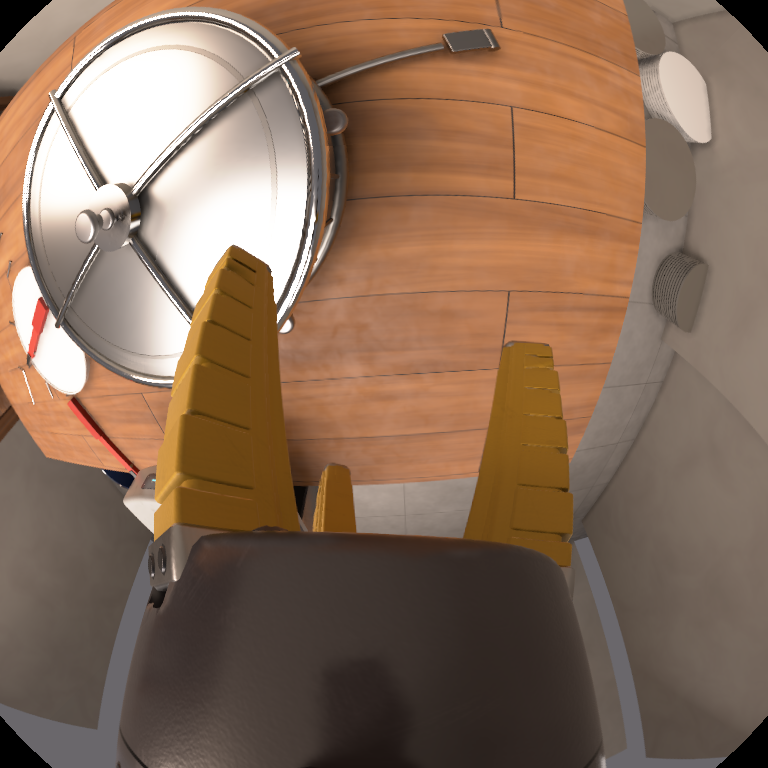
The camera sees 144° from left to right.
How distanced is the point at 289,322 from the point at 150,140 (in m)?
0.219

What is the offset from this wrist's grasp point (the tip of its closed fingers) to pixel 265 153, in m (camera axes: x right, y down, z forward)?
(-0.076, -0.157, 0.023)

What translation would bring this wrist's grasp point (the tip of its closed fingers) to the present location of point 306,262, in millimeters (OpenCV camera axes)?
(-50, -85, 70)

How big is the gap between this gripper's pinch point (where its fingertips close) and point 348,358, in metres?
0.288

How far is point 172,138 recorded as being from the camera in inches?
5.41

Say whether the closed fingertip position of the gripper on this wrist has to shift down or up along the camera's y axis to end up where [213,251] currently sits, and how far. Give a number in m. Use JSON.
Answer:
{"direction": "up", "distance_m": 0.102}

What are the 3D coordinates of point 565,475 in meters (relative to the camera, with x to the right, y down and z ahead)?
(0.045, 0.023, 0.065)

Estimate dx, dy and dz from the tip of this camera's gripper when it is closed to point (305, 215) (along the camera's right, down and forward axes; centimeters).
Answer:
(-4.9, -11.5, 5.2)

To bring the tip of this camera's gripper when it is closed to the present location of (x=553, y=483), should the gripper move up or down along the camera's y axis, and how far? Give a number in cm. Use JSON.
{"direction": "down", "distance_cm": 2.7}

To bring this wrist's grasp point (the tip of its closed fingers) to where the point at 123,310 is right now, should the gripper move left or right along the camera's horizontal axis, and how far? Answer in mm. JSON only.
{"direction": "left", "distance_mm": 256}

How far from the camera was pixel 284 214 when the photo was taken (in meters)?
0.189

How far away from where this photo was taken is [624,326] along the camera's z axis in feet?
3.816

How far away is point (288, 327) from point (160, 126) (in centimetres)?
22.6

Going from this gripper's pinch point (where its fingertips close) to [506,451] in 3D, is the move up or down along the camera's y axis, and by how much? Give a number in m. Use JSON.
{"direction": "down", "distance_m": 0.021}

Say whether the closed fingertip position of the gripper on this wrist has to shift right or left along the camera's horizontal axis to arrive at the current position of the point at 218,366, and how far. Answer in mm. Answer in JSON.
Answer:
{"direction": "left", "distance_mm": 28}

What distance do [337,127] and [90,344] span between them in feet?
1.162

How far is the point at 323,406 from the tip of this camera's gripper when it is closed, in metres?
0.345

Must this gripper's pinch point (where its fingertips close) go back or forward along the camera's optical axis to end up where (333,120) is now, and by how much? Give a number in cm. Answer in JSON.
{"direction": "forward", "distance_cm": 3.6}

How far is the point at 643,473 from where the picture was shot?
151.8 cm

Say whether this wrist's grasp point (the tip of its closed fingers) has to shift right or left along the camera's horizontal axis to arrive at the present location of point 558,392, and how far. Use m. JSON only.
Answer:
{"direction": "right", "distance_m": 0.065}
